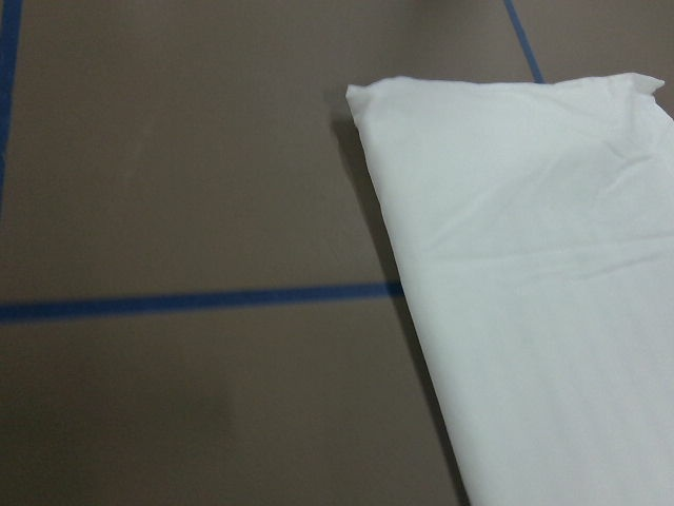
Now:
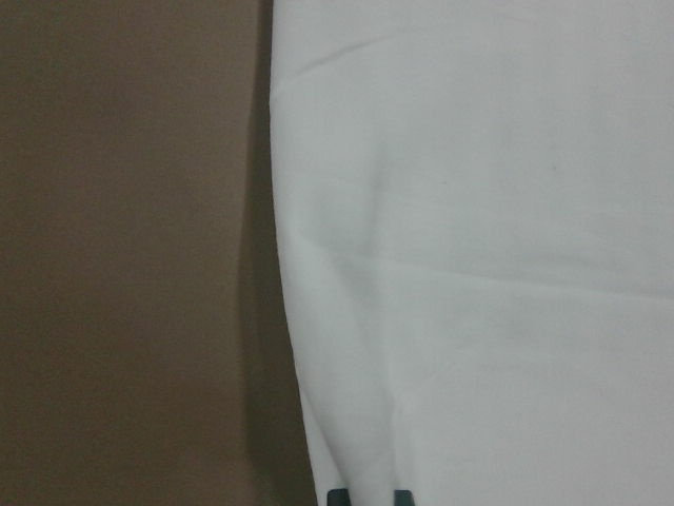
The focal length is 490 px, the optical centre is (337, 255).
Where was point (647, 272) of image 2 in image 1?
out of view
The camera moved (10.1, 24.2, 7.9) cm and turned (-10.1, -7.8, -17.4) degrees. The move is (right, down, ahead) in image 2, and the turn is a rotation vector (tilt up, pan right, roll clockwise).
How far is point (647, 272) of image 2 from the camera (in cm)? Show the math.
Same point in image 1: out of view, so can't triangulate
Estimated depth ≈ 21.0 cm
